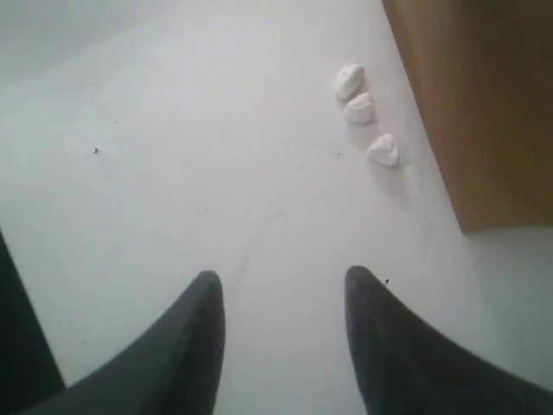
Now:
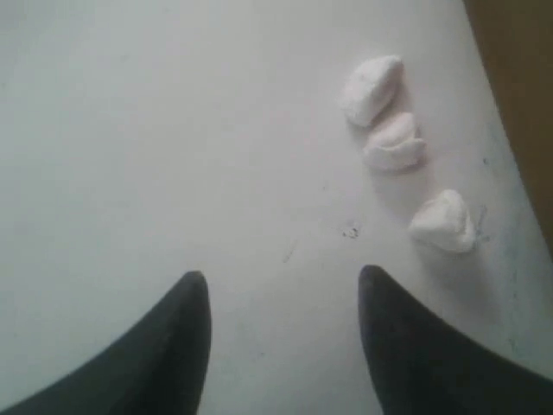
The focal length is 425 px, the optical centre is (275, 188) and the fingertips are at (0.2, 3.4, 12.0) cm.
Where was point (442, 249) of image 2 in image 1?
[382, 164]
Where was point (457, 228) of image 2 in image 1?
[389, 147]
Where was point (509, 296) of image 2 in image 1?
[418, 196]
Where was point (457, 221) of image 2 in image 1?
[389, 144]
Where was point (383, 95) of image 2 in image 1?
[354, 82]
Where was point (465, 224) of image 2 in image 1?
[393, 146]
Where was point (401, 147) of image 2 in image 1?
[362, 107]
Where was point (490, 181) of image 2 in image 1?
[409, 132]
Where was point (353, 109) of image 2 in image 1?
[339, 90]
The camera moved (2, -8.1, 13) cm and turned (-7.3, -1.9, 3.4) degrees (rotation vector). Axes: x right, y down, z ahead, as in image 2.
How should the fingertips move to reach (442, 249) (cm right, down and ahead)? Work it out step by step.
Same point in image 1: (382, 164)
Lens distortion: small
Without the rotation = (382, 164) rotated by (7.3, 1.9, -3.4) degrees = (396, 102)
Disparity in y = 102 - 249 = -147 px
Pixels from centre = 102 - 188 = -86 px
Depth = (focal length · move down - pixels from centre · move ahead) / disparity = (425 · (-8.1) - (-86) · 13) / (-147) = (-3442.5 - (-1118)) / (-147) = -2324.5 / (-147) = 15.8 cm
Right of the camera = (x - centre x) · depth / focal length = (442 - 275) · 15.8 / 425 = 6.2 cm
Down from the camera = (y - centre y) · depth / focal length = (249 - 188) · 15.8 / 425 = 2.3 cm
From the fingertips = (right, down, depth) - fingertips = (6.2, 2.3, 15.8) - (0.2, 3.4, 12.0) = (6.0, -1.1, 3.8) cm
If I closed now, would that point be between the fingertips? no
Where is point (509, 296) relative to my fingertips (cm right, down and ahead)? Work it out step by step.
Same point in image 1: (418, 196)
Lens distortion: small
Without the rotation = (418, 196) rotated by (7.3, 1.9, -3.4) degrees = (434, 132)
Disparity in y = 132 - 296 = -164 px
Pixels from centre = 132 - 188 = -56 px
Depth = (focal length · move down - pixels from centre · move ahead) / disparity = (425 · (-8.1) - (-56) · 13) / (-164) = (-3442.5 - (-728)) / (-164) = -2714.5 / (-164) = 16.6 cm
Right of the camera = (x - centre x) · depth / focal length = (509 - 275) · 16.6 / 425 = 9.1 cm
Down from the camera = (y - centre y) · depth / focal length = (296 - 188) · 16.6 / 425 = 4.2 cm
From the fingertips = (right, down, depth) - fingertips = (9.1, 4.2, 16.6) - (0.2, 3.4, 12.0) = (8.9, 0.8, 4.6) cm
If I closed now, would that point be between the fingertips? no
